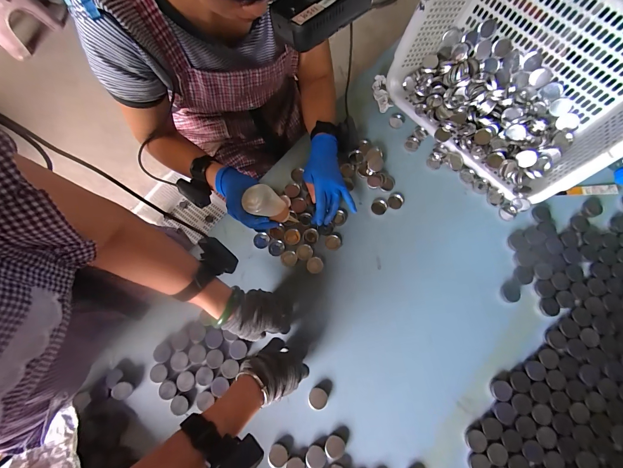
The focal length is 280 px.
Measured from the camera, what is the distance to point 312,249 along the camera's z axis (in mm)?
579

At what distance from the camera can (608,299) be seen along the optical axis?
0.540 metres

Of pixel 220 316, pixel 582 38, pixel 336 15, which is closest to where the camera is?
pixel 336 15

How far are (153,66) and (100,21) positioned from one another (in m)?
0.079

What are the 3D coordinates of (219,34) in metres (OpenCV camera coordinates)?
(-0.157, -0.339, 0.477)

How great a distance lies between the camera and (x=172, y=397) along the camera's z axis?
1.674 feet

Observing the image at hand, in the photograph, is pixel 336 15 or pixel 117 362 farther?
pixel 117 362

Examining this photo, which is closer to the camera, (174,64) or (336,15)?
(336,15)

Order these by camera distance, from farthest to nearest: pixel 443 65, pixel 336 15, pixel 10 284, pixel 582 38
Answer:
pixel 443 65 → pixel 582 38 → pixel 336 15 → pixel 10 284

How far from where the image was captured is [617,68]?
481 mm

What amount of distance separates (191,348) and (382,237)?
0.434 meters

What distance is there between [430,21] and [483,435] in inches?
30.64

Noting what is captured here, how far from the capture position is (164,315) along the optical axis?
1.820 ft

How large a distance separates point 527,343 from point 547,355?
3.6 cm

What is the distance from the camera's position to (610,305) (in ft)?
1.761

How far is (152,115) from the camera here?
55.7 centimetres

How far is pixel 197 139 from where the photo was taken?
718 millimetres

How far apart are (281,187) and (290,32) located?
383 millimetres

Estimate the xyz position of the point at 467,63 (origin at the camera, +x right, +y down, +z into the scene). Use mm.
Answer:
(344, -376, 619)

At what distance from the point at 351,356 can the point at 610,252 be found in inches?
22.09

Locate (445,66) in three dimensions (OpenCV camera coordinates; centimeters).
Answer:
(29.5, -36.8, 61.9)

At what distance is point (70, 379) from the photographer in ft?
1.267
